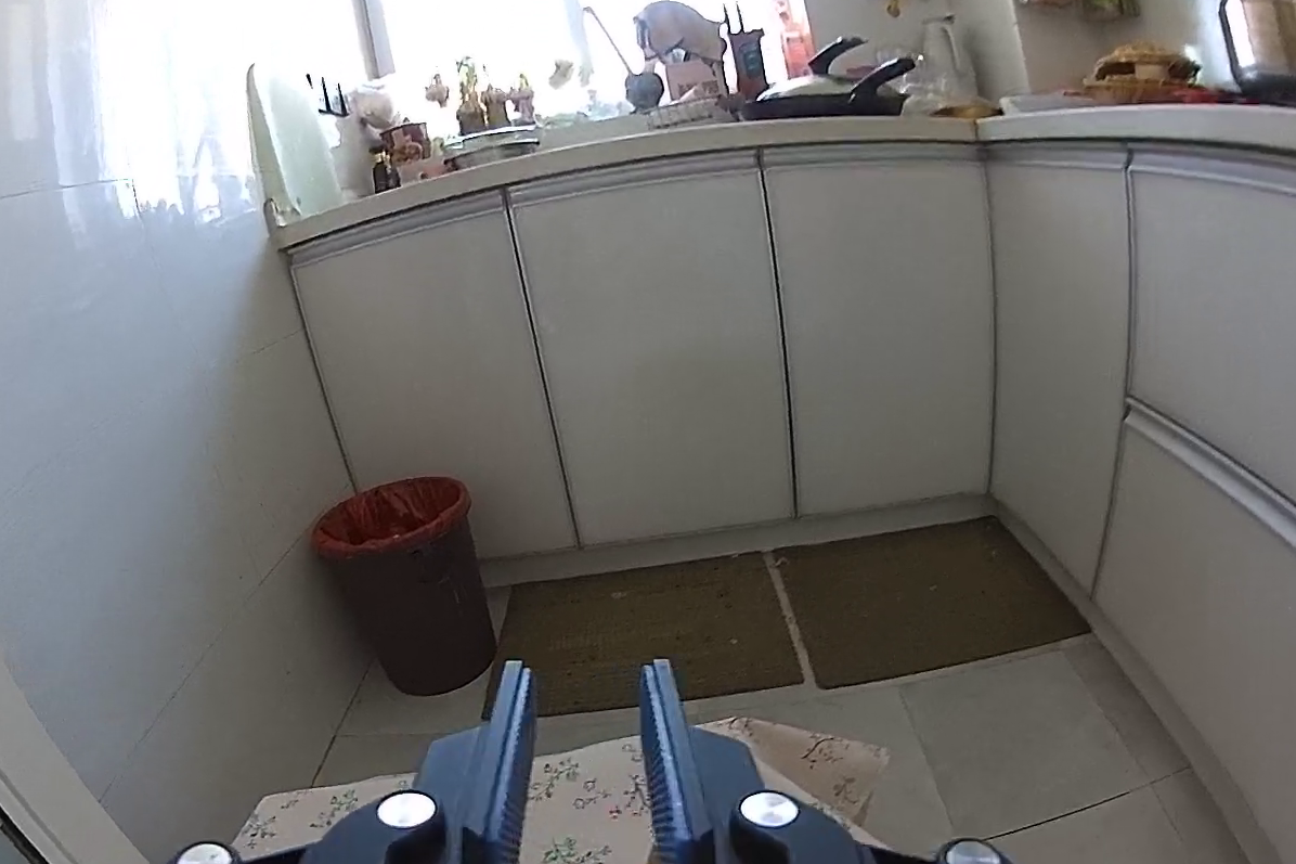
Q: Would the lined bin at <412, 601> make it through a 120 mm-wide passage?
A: no
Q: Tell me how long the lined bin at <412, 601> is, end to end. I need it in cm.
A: 37.1
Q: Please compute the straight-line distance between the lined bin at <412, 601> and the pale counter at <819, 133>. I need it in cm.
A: 95.5
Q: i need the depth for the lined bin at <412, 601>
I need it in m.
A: 0.981
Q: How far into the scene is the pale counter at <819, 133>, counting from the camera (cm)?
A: 85.9
